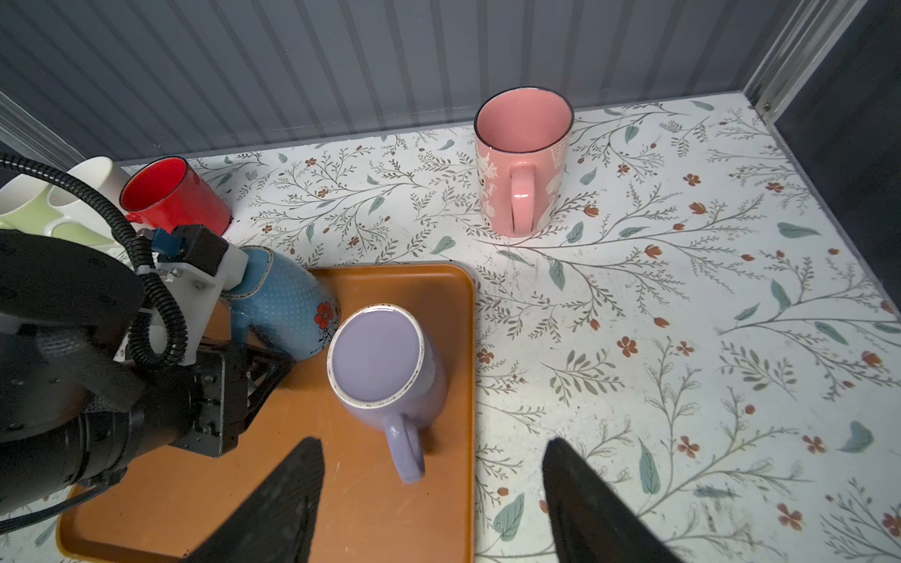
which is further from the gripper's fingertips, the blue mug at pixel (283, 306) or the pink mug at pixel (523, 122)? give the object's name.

pink mug

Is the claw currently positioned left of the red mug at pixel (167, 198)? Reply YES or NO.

NO

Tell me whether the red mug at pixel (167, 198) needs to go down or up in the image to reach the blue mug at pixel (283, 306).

down

